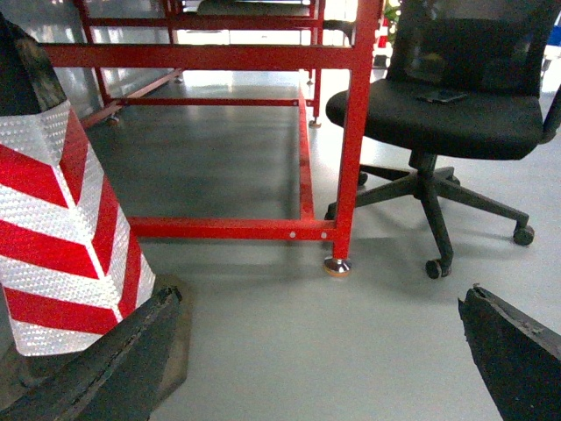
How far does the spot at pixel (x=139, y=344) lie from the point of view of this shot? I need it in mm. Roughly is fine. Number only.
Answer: 82
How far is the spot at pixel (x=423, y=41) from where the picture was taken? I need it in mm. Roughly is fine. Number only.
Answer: 1101
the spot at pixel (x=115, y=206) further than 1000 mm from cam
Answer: no
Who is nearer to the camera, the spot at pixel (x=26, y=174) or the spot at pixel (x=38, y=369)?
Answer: spot at pixel (x=26, y=174)
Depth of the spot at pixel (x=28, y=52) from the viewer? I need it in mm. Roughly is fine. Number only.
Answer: 476
